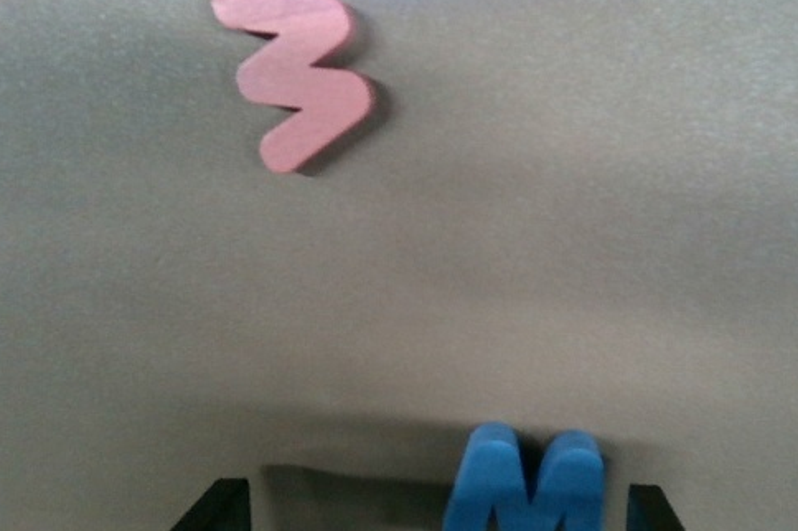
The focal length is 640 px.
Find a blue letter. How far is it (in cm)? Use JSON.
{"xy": [492, 485], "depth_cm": 14.6}
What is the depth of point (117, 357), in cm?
14.4
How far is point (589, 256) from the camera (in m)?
0.14
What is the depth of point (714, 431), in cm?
15.3
